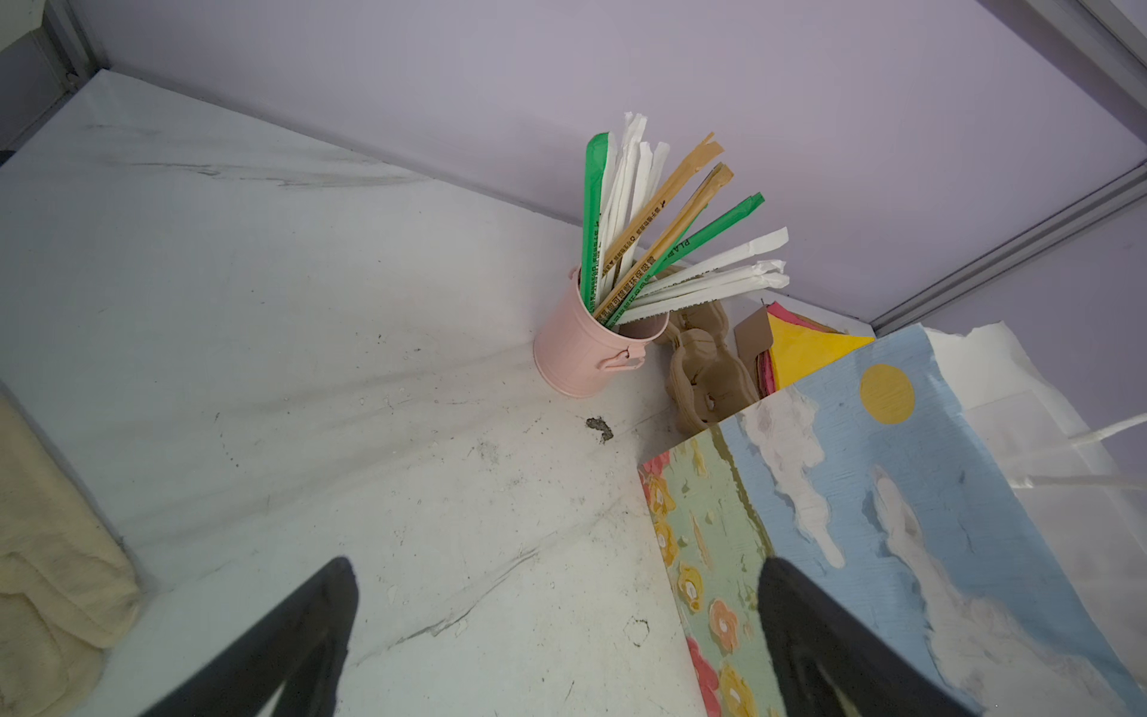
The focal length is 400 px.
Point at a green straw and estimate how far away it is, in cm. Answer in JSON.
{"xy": [599, 145], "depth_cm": 25.7}
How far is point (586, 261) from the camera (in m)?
0.314
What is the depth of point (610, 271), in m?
0.379
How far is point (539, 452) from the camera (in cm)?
38.4
